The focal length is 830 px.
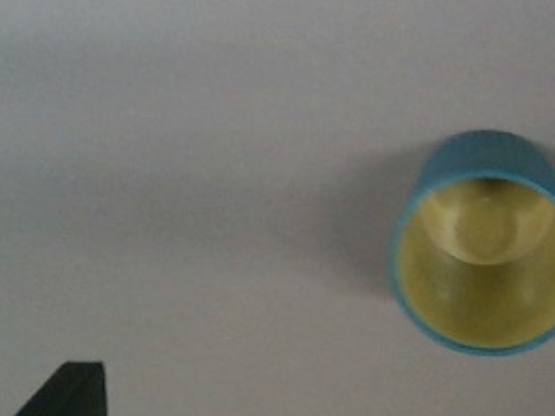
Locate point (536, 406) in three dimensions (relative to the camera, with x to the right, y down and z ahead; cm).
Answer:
(14.3, 10.9, 45.7)

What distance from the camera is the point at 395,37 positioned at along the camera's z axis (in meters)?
0.417

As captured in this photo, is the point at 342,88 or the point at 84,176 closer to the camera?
the point at 342,88

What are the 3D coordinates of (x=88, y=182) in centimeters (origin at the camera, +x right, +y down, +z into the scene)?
(-10.3, -1.6, 48.1)

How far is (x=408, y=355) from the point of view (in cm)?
46.6

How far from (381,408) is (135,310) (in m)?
0.150

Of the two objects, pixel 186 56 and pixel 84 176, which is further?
pixel 84 176

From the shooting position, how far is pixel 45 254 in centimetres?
50.0

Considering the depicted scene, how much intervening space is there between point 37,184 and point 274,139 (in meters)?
0.139

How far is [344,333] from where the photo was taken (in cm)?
47.1

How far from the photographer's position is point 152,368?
1.658 feet

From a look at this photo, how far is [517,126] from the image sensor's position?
16.35 inches

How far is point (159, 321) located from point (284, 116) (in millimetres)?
141

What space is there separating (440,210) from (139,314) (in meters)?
0.185

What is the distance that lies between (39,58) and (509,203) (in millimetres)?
264

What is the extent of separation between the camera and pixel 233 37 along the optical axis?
0.437 meters

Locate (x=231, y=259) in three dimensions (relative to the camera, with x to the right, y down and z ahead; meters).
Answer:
(-0.024, 0.027, 0.474)

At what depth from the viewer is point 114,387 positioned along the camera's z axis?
0.515 m

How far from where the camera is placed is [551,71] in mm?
403

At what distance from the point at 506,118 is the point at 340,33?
0.097 metres
